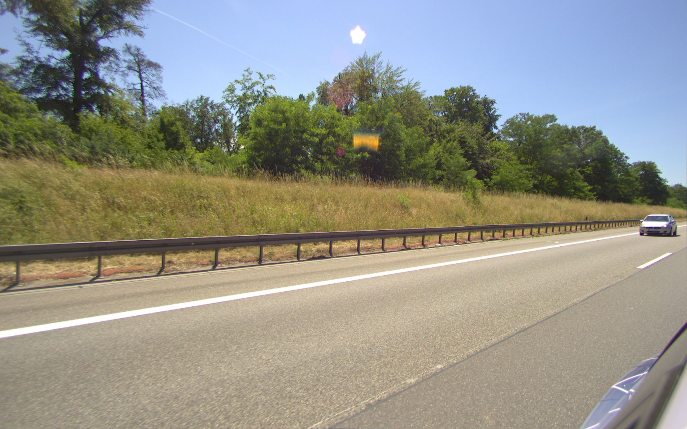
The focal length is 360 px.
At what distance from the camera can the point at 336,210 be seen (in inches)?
647

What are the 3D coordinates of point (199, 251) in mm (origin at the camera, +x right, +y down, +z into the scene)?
(-4203, 1180, 10667)

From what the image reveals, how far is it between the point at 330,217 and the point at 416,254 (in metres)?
4.11

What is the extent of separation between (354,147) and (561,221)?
57.4 ft

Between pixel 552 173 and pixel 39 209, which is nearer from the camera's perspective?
pixel 39 209

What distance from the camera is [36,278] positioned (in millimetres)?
7288

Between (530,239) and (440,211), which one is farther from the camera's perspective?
(440,211)

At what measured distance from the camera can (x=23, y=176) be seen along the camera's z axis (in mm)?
10357

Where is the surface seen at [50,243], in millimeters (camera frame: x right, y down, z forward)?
(-5865, 652, 7228)

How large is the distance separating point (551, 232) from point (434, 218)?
429 inches

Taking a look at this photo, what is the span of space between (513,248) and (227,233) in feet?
36.8

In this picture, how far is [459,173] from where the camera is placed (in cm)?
4155

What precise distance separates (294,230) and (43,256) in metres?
7.60

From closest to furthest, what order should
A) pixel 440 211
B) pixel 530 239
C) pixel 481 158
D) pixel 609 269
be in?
pixel 609 269, pixel 530 239, pixel 440 211, pixel 481 158

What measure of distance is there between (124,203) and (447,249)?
38.2ft

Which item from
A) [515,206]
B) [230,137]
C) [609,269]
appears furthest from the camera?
[230,137]

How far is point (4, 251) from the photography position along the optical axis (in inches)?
267

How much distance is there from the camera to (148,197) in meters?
11.0

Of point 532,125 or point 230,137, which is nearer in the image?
point 532,125

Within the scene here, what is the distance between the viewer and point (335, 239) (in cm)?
1215

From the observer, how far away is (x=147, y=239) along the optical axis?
838 centimetres

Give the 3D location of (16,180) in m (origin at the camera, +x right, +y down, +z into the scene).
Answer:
(-8.64, -0.78, 9.53)

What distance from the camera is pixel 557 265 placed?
9999mm
